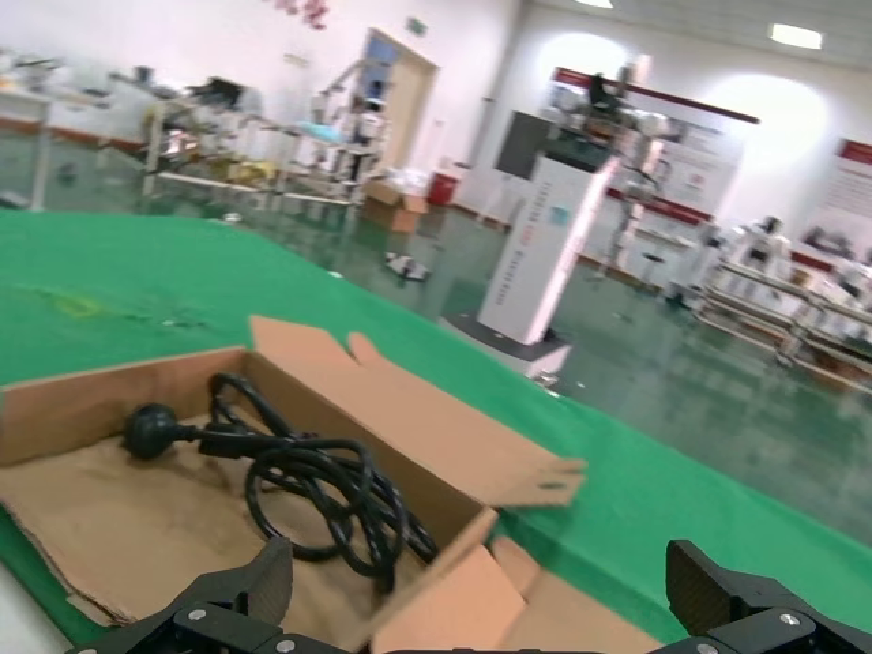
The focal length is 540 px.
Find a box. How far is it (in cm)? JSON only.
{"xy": [395, 210], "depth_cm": 556.3}
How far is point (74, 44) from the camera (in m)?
3.916
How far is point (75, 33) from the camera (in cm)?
389.2
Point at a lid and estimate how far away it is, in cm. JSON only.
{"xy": [485, 459], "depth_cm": 45.8}
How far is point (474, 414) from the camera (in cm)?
57.9
